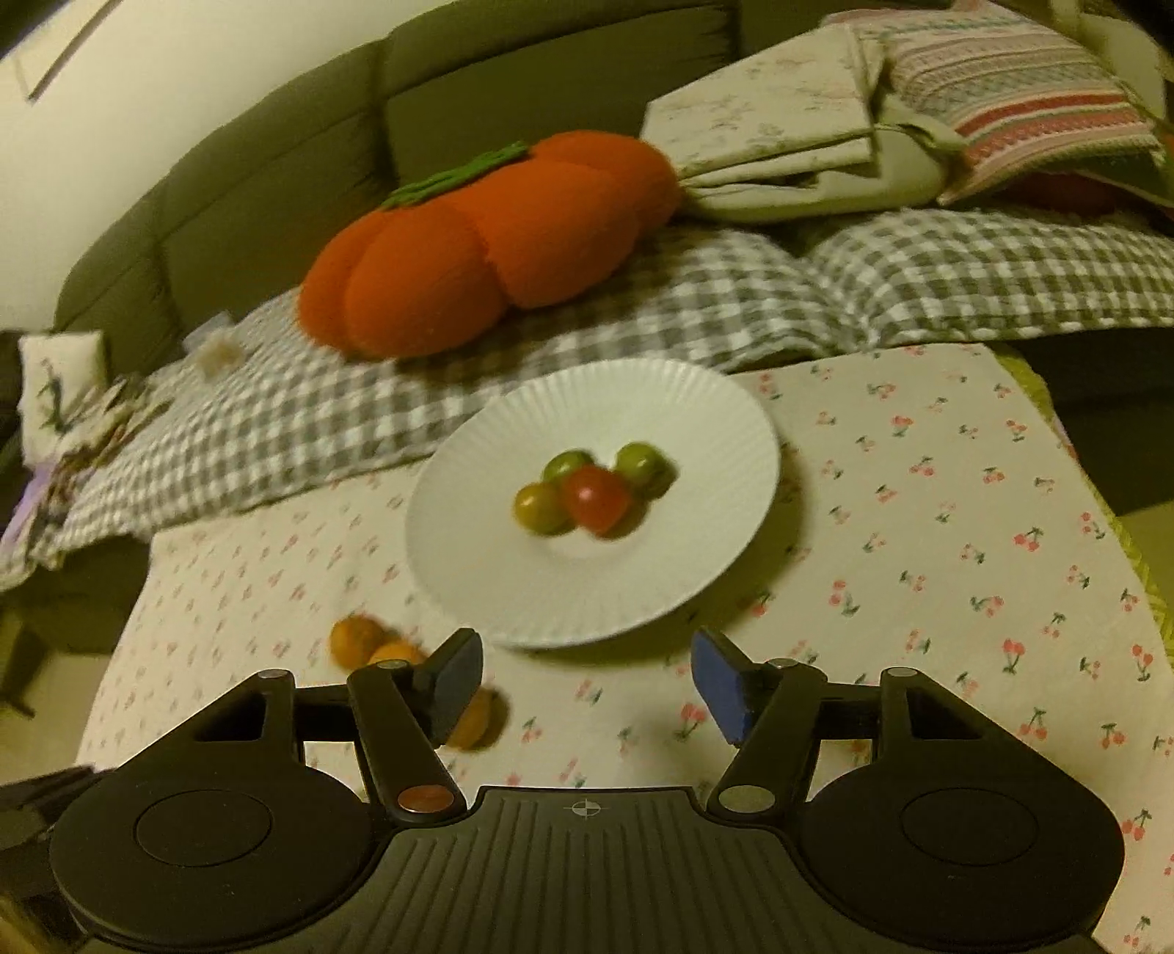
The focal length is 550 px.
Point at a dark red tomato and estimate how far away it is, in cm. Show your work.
Position in the image: (596, 498)
Edges: (571, 472), (618, 520)
Span in pixels = sqrt((618 - 571)**2 + (520 - 472)**2) = 67 px
Real span ~ 3.7 cm
Depth = focal length * real span / span in pixels = 550 * 3.7 / 67 = 30.4 cm
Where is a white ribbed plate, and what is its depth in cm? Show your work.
Position in the image: (511, 584)
Edges: (413, 572), (774, 428)
Span in pixels = sqrt((774 - 413)**2 + (572 - 428)**2) = 389 px
Real span ~ 20.7 cm
Depth = focal length * real span / span in pixels = 550 * 20.7 / 389 = 29.3 cm
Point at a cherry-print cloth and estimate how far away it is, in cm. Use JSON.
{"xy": [935, 534], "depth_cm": 24.4}
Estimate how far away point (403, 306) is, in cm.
35.6
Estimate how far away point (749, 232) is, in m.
0.48
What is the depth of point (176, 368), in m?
0.83
